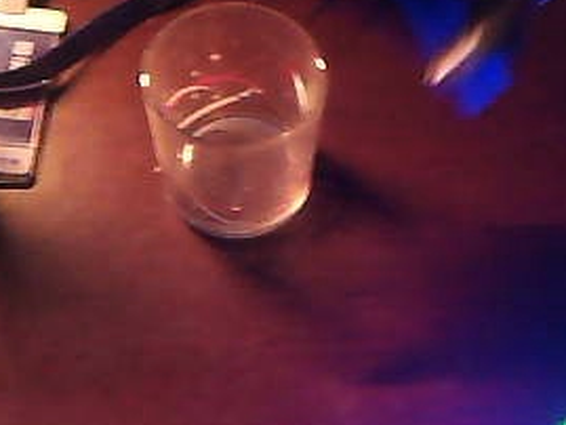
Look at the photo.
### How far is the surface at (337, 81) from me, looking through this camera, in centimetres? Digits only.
52.7

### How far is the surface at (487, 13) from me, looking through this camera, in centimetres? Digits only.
29.3

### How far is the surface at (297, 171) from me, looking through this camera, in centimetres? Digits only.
45.1

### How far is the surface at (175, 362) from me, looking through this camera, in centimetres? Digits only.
45.4

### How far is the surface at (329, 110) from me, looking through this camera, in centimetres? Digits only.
51.8

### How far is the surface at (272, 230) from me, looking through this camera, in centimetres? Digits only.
48.4

